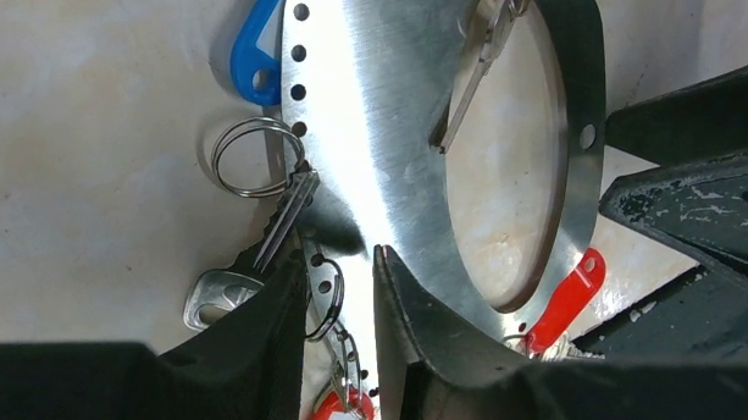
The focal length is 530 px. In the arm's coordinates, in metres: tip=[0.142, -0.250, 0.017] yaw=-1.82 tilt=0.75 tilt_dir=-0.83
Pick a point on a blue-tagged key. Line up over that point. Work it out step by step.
Blue-tagged key: pixel (255, 48)
Where the gripper would land: (336, 254)
Offset right in the image ≈ -0.023 m
Offset up in the image ≈ 0.057 m
Image right, in the arm's axes = (cos(yaw), sin(yaw)) = (cos(-1.82), sin(-1.82)) = (-0.247, -0.969)
Image up, in the arm's axes = (-sin(yaw), cos(yaw)) = (0.969, -0.247)
Move = offset right · image right + offset up · image up = -0.023 · (-0.247, -0.969) + 0.057 · (0.969, -0.247) = (0.061, 0.008) m
Target = tip + move = (0.142, -0.250) + (0.061, 0.008) = (0.203, -0.242) m
Distance to move = √(0.061² + 0.008²) = 0.062 m
Already lined up (within 0.02 m)? 0.062 ≥ 0.02, so no
